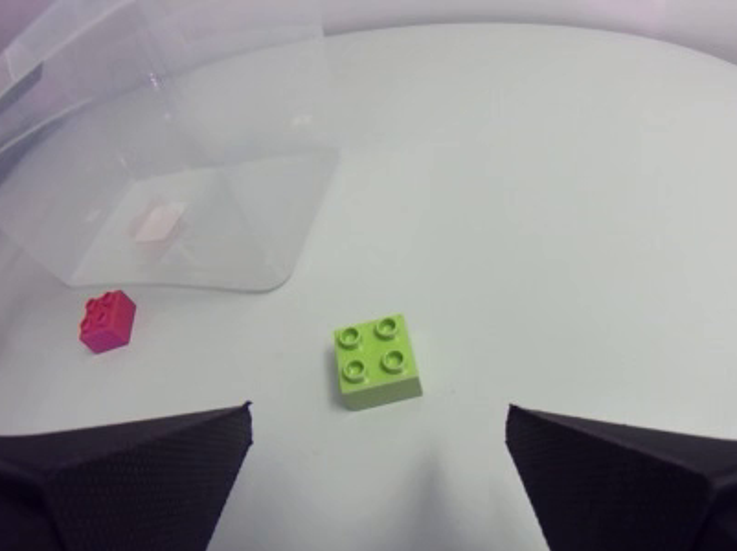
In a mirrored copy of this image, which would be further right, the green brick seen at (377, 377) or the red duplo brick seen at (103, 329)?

the red duplo brick

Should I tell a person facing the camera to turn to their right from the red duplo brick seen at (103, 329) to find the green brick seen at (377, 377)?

no

